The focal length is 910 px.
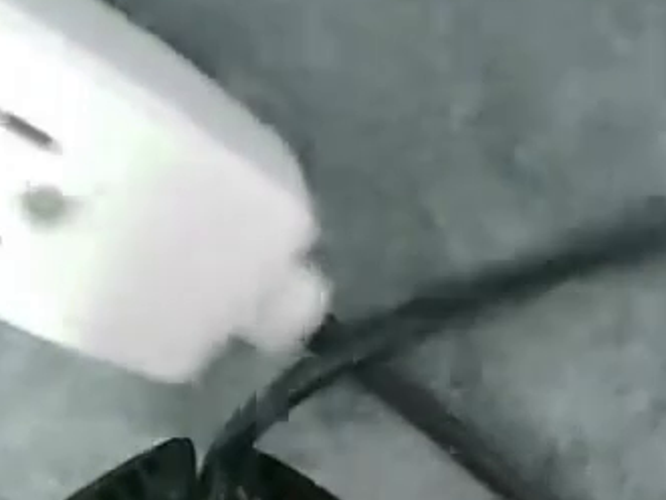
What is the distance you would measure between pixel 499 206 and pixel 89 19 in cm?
5.1

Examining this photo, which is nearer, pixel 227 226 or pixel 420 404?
pixel 227 226

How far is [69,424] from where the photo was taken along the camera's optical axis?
0.122 metres

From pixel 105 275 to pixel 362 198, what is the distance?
33mm

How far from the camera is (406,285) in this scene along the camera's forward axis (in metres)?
0.114

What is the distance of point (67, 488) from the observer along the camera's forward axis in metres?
0.127

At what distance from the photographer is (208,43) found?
100 millimetres

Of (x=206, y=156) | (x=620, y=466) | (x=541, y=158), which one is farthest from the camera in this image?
(x=620, y=466)

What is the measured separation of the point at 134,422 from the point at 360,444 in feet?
0.103

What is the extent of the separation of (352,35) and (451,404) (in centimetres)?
5.1

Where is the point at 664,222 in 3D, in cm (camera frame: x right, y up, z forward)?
(3.9, 0.3, 11.1)

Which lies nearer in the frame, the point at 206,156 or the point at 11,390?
the point at 206,156

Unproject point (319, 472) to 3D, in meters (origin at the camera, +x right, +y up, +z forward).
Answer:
(-0.002, -0.032, 0.127)

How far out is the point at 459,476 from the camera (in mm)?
128

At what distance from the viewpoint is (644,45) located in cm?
10.2

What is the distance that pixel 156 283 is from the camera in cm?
9.2

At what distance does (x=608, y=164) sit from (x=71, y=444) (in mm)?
79

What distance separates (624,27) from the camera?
10.1 cm

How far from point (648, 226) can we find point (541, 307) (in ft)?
0.051

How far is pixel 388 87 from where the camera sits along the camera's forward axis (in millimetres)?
103

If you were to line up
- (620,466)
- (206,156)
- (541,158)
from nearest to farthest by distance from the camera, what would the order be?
(206,156), (541,158), (620,466)

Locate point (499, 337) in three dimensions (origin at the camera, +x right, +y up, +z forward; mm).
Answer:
(21, -11, 118)

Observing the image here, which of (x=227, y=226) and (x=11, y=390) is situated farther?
(x=11, y=390)
